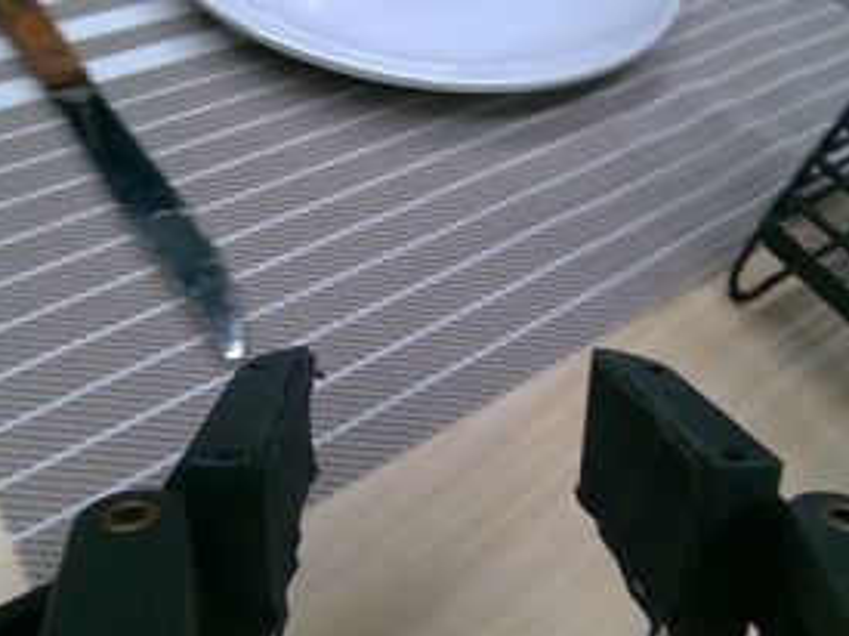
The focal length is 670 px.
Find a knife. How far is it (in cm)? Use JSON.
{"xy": [152, 205], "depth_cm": 18.2}
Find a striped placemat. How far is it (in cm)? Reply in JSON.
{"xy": [452, 230], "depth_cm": 19.3}
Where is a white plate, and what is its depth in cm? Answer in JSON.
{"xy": [436, 44], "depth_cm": 23.1}
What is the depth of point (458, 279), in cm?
18.4
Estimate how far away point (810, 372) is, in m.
0.18
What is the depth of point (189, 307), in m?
0.17
